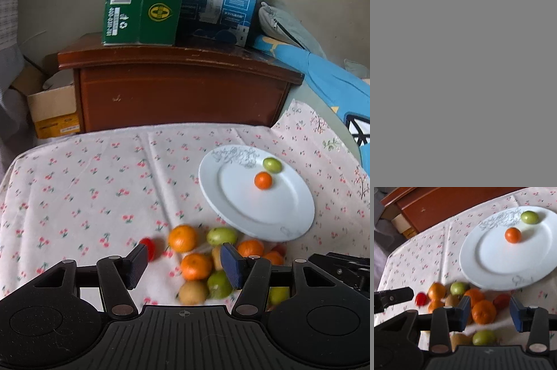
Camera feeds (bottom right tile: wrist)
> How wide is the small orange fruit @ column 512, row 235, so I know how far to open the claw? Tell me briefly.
About 1.2 inches, judging by the image.
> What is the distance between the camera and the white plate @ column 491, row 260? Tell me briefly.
It's roughly 11.7 inches from the lens.
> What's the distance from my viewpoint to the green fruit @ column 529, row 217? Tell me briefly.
Estimated at 11.9 inches.
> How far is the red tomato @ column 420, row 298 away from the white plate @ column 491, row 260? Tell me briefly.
That's roughly 6.0 inches.
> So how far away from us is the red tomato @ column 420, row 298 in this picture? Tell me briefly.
About 11.6 inches from the camera.
